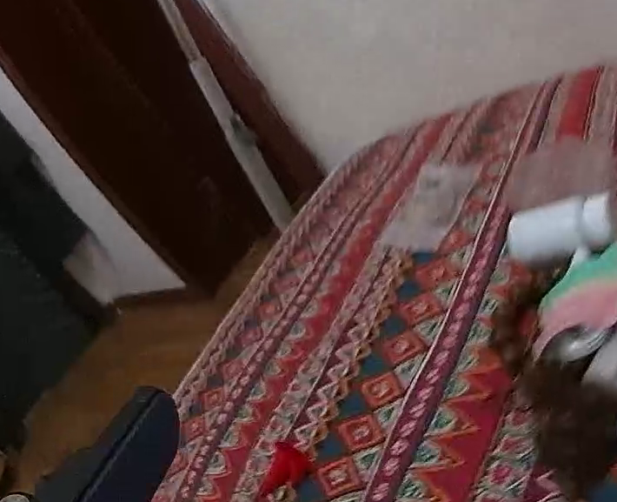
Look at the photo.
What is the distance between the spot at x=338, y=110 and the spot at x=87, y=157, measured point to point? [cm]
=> 100.7 cm
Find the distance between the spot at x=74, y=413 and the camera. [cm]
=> 198.1 cm
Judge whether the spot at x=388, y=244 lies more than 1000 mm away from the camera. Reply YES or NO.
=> NO
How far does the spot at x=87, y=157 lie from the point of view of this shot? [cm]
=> 161.1 cm
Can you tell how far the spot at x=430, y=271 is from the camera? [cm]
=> 49.3 cm
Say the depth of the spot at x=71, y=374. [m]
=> 2.342 m
